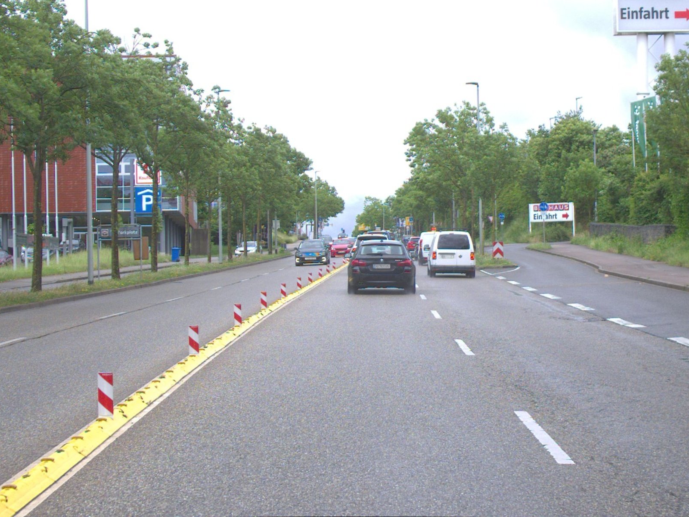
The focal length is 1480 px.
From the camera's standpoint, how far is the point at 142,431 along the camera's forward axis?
451 inches

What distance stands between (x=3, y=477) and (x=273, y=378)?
21.4ft

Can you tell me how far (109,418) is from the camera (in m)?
11.4

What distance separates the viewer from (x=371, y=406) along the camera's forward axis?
43.2 feet

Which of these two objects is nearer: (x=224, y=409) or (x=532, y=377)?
(x=224, y=409)

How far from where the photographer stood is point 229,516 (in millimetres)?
8040

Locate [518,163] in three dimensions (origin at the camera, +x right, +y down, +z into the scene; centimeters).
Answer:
(856, -466, 7269)

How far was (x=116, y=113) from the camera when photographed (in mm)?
44163

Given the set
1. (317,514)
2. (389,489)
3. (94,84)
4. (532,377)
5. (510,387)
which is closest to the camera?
(317,514)

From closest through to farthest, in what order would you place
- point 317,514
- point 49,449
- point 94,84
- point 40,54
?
1. point 317,514
2. point 49,449
3. point 40,54
4. point 94,84

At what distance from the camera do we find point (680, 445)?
11066 mm

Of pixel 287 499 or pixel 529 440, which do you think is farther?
pixel 529 440

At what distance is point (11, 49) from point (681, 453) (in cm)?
2557

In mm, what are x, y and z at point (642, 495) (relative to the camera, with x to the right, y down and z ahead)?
(1804, 1427, 8945)

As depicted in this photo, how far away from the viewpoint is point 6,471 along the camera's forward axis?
957 cm

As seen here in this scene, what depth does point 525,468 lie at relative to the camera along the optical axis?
9.81 metres

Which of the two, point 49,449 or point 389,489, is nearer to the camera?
point 389,489

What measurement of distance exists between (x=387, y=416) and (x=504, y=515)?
14.0 ft

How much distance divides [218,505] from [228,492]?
482 millimetres

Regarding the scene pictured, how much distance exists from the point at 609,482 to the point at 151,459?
3118 mm

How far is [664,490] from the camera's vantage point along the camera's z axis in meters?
9.11

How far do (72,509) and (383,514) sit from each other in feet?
5.70

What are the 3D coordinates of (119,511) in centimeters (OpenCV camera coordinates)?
(-125, 140, 822)
